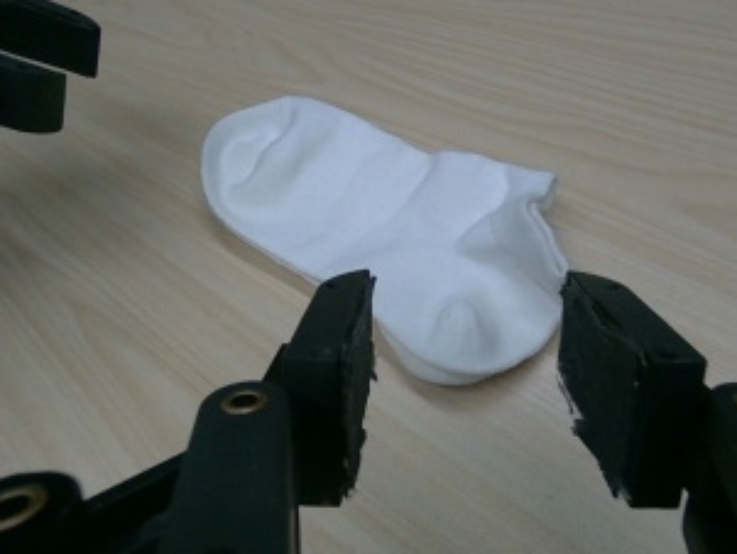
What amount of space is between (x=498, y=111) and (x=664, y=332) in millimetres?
208

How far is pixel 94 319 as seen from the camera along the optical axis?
0.231 metres

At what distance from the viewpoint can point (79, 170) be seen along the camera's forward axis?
29.9cm

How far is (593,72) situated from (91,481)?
281mm

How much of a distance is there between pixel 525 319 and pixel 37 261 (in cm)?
22.3

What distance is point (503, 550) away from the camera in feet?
0.478

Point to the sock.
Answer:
(378,212)

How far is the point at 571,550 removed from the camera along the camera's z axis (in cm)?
14.2

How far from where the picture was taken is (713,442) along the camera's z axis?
0.062m

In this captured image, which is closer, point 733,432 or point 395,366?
point 733,432

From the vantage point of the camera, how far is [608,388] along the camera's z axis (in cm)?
7.6

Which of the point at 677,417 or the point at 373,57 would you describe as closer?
the point at 677,417

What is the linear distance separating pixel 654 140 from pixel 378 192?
126mm

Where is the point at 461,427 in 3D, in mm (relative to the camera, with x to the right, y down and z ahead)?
(30, 49, 169)

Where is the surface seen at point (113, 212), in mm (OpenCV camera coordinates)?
(-123, -32, 272)

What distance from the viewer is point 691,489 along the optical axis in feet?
0.221

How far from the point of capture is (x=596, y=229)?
0.670ft
